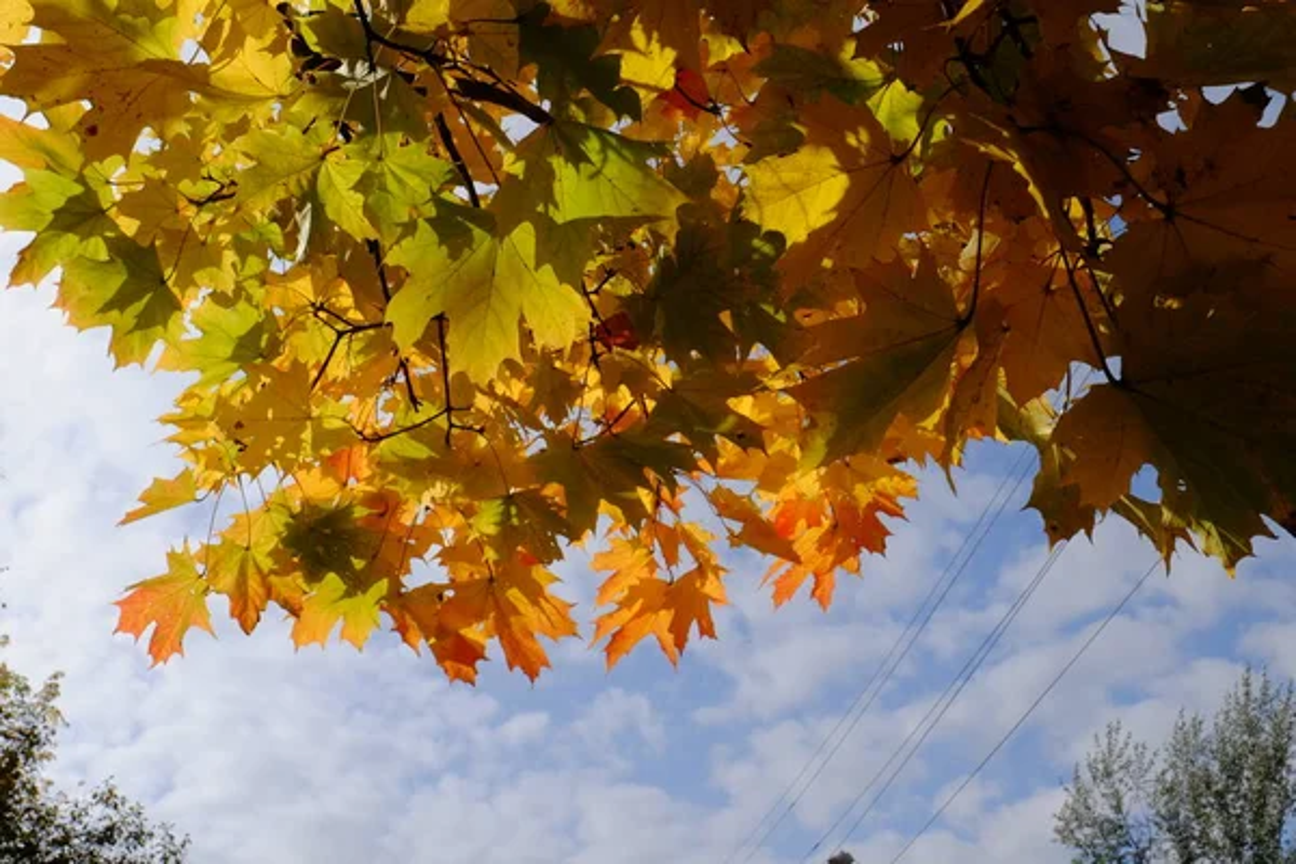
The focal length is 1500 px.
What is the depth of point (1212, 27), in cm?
72.3
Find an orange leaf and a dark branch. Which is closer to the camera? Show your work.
Orange leaf: pixel (167, 608), depth ≈ 127.4 cm
Dark branch: pixel (456, 158), depth ≈ 100.1 cm
Comparison: 100.1 < 127.4
Answer: dark branch
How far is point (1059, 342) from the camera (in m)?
0.806
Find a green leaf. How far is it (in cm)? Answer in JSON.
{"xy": [480, 292], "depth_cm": 87.9}
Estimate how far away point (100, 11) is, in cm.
87.3
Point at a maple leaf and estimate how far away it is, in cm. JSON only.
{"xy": [882, 361], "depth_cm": 76.1}
